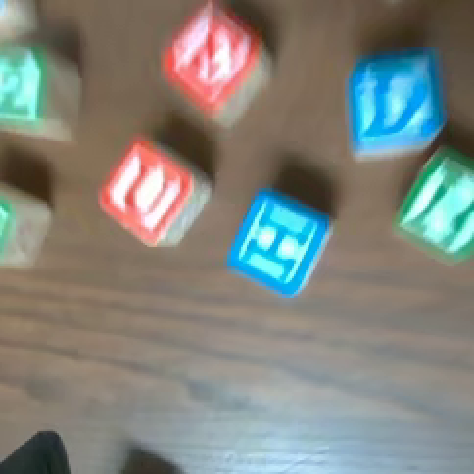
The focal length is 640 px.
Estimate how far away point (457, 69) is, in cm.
25.8
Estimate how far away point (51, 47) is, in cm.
29.3
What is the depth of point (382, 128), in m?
0.23
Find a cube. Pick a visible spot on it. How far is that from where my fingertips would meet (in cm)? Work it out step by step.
Where the fingertips would meet: pixel (258, 473), depth ~ 9.5 cm
Cube: pixel (286, 230), depth ~ 24.3 cm
Forward = object depth - fingertip depth = 24.3 - 9.5 = 14.8 cm
Right of the fingertips ~ 1.0 cm
Down from the fingertips ~ -3.9 cm
Straight-line distance = sqrt(forward**2 + right**2 + down**2) = sqrt(14.8**2 + 1.0**2 + (-3.9)**2) = 15.3 cm
